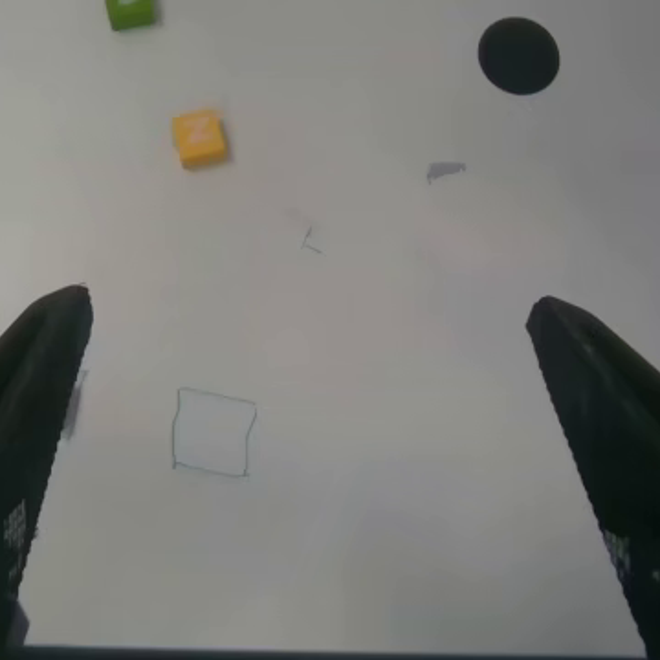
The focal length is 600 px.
1. If I push the square at <213, 418> from its left side, will it move away from the centre or toward the centre of the photo?
toward the centre
2. Should a centred tool travel towards or away from the left side of the frame to grab the square at <213, 418>?
towards
